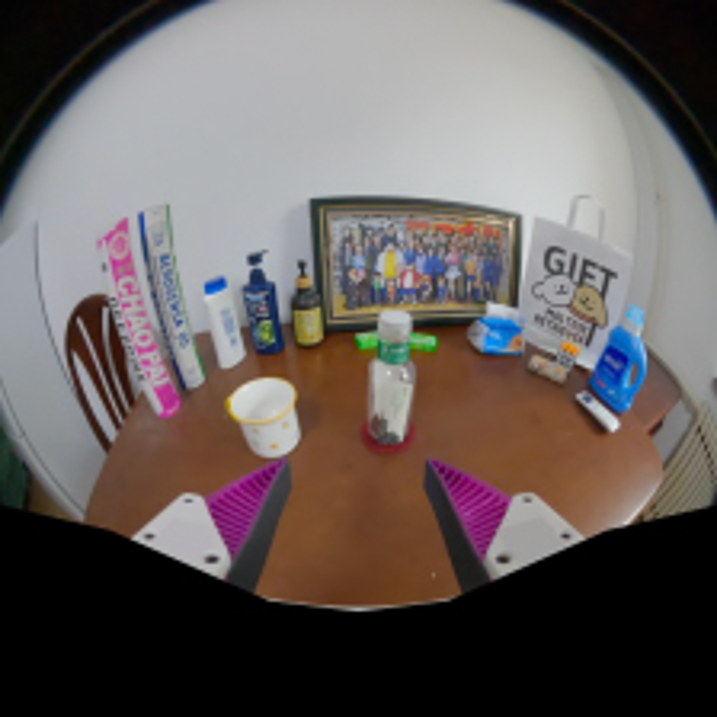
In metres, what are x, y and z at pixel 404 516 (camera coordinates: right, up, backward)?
(0.058, -0.207, -0.316)

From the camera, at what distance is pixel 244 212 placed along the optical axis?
60.9cm

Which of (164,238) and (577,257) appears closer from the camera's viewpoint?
(164,238)

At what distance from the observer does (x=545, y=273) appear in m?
0.583

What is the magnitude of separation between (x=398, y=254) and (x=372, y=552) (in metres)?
0.637

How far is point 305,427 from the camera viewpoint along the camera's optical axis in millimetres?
452

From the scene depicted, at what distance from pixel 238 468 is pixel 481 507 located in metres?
0.382

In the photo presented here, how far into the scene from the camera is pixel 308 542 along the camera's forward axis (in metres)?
0.284

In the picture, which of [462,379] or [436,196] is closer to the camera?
[462,379]

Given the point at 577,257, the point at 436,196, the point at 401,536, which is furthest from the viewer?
the point at 436,196

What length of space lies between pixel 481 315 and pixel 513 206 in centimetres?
38.4

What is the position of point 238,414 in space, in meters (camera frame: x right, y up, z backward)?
(-0.174, -0.082, -0.368)

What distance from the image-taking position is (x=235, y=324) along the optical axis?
0.575m

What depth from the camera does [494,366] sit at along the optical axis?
1.949ft

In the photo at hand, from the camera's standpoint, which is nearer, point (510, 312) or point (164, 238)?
point (164, 238)

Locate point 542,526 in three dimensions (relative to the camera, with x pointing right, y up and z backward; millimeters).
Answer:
(62, -58, -65)

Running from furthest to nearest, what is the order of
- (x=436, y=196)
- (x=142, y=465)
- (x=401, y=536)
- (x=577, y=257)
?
(x=436, y=196), (x=577, y=257), (x=142, y=465), (x=401, y=536)

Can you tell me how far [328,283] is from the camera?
0.674m

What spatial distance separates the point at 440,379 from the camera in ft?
1.834

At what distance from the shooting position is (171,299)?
0.423 m

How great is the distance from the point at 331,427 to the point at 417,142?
728 millimetres

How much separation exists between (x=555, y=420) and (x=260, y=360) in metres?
0.650

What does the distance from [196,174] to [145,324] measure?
1.499 ft
